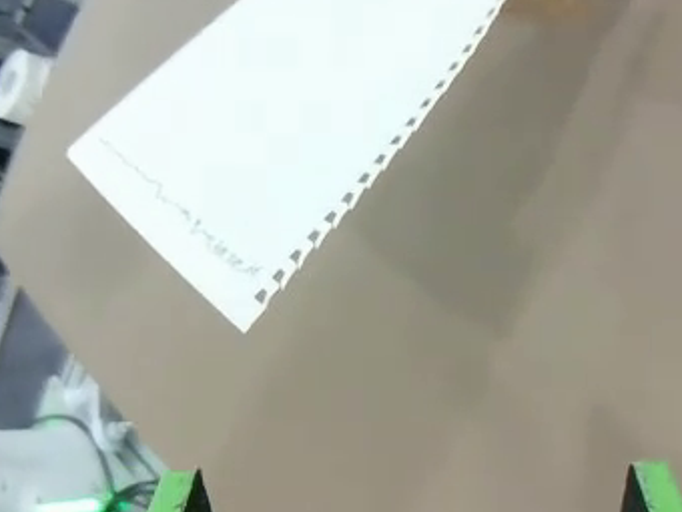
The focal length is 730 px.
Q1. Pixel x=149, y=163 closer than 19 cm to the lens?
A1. No

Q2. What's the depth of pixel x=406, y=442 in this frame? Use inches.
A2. 16.6 in

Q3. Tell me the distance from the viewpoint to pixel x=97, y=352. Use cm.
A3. 62.7 cm

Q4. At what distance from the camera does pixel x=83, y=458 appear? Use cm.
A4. 80.7 cm

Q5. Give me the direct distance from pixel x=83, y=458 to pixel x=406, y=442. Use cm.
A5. 53.4 cm

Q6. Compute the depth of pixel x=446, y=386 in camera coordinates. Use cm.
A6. 41.2 cm

